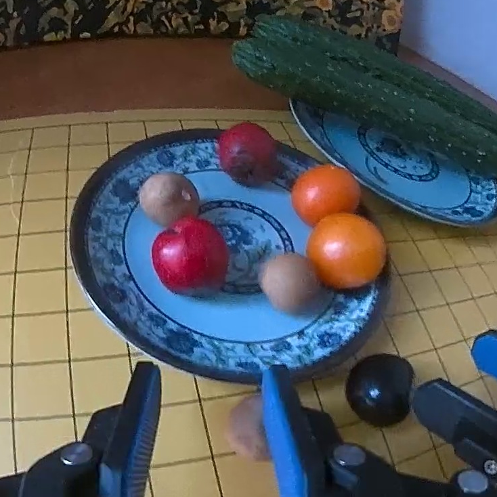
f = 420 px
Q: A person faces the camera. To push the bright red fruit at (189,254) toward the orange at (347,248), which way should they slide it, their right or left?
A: left
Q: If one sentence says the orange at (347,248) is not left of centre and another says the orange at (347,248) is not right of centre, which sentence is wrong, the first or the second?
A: the second
